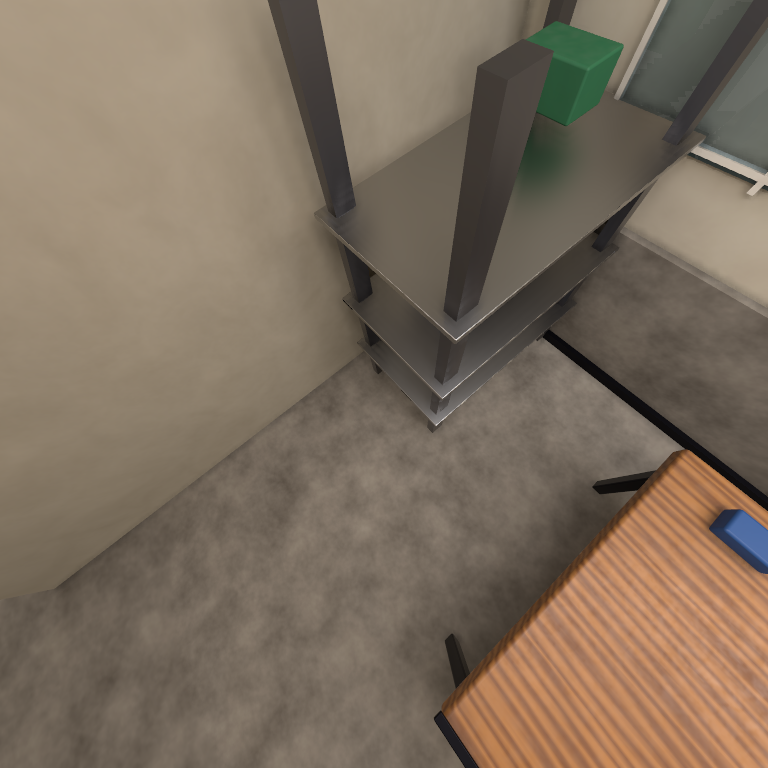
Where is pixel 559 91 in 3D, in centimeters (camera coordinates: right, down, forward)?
(65.7, -109.5, 117.6)

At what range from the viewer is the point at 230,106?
1.008 metres

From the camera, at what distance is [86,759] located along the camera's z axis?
6.147 feet

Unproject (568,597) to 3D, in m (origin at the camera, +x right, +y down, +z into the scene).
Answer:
(0.770, 0.891, 1.312)

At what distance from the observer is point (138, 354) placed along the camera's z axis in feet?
4.603

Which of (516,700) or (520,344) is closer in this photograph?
(516,700)

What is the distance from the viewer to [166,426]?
1.835 meters

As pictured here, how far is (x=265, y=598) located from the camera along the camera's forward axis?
2.109 metres

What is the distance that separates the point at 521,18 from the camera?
4.809ft

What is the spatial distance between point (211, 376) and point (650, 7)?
97.59 inches

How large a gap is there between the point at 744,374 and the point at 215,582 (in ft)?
11.233

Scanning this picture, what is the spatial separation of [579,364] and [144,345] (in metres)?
2.859

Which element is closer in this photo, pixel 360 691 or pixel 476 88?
pixel 476 88

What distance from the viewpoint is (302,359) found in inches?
88.62

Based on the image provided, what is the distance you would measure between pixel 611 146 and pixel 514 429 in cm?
171.9

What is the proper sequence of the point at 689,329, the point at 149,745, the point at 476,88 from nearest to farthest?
the point at 476,88 → the point at 689,329 → the point at 149,745

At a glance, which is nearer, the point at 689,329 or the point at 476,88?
the point at 476,88

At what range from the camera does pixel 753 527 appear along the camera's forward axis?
4.170 ft

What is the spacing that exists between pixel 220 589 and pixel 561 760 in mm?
2036

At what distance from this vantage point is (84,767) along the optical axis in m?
1.860

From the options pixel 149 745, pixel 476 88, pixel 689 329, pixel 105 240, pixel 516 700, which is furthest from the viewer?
pixel 149 745

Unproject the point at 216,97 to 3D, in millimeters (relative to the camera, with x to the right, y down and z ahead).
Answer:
(-518, -885, 971)

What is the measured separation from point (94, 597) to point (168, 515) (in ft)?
2.192
